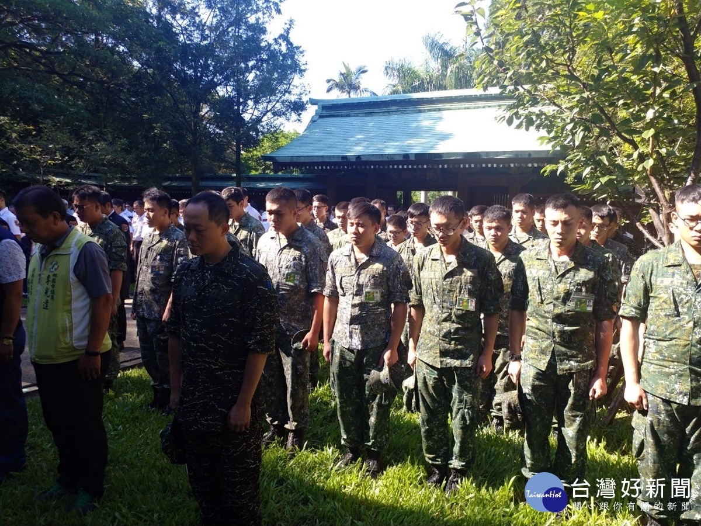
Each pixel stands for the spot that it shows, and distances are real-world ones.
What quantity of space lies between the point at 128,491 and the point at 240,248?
1937 mm

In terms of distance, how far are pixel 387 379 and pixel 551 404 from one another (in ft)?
3.53

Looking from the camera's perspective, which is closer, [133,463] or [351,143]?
[133,463]

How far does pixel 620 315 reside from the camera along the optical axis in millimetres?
2818

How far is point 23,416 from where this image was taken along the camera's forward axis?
11.0ft

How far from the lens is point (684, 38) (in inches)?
135

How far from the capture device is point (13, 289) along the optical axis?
3123 millimetres

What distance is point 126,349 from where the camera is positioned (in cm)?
646

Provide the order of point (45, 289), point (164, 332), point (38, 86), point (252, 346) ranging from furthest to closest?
point (38, 86), point (164, 332), point (45, 289), point (252, 346)

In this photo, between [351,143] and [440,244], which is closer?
[440,244]

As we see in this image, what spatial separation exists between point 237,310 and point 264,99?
17439 millimetres

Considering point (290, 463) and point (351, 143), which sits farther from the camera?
point (351, 143)

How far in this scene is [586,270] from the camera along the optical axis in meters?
3.05

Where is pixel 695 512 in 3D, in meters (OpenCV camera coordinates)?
(1.87, 1.35, 2.62)

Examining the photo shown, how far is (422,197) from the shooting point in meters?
32.0

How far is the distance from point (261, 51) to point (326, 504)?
57.3 ft

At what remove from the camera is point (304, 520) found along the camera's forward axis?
10.0 ft

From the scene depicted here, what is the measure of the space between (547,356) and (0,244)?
357 cm

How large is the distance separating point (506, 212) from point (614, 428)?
2.07 meters

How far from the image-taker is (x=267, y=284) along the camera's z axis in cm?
239

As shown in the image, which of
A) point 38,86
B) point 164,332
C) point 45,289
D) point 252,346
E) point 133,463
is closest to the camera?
point 252,346

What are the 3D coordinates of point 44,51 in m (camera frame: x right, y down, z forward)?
(-8.57, -5.93, 13.52)

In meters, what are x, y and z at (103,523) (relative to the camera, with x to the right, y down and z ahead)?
(-1.49, 1.57, 2.90)
